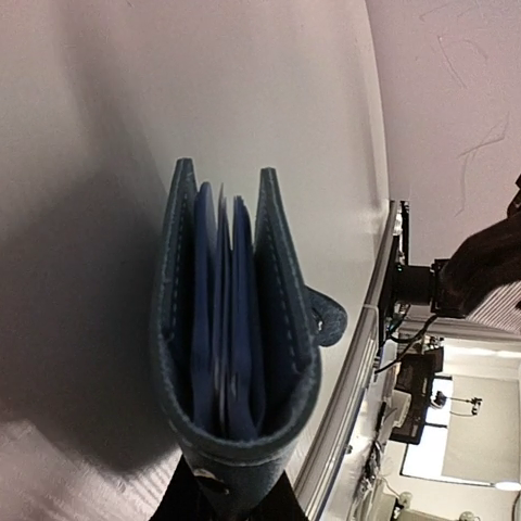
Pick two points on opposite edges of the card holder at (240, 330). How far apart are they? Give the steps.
Real span ≈ 2.5 cm
Edges: (151, 332), (318, 352)
Span in the image = √((318 - 151)² + (352 - 332)²) = 168 px
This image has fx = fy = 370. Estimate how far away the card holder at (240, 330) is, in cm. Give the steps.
Distance = focal length × real span / span in the image = 370 × 2.5 / 168 = 5.5 cm
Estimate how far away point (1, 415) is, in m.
0.067
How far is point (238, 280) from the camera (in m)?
0.069
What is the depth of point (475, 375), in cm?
428.2
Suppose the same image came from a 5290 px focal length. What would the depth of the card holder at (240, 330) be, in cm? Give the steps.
Distance = focal length × real span / span in the image = 5290 × 2.5 / 168 = 78.7 cm
